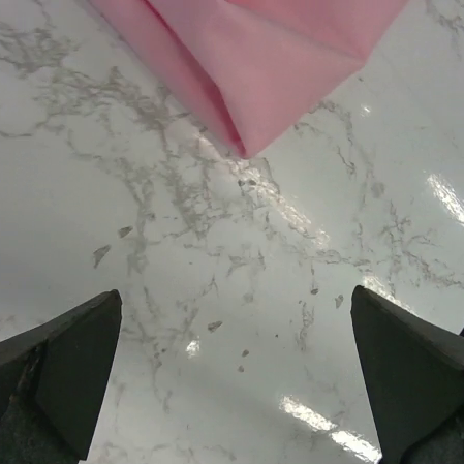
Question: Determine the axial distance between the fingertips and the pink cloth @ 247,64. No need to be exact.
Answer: 13 cm or so.

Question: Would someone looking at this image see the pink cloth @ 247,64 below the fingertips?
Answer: No.

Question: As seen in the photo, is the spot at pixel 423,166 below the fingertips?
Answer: No.

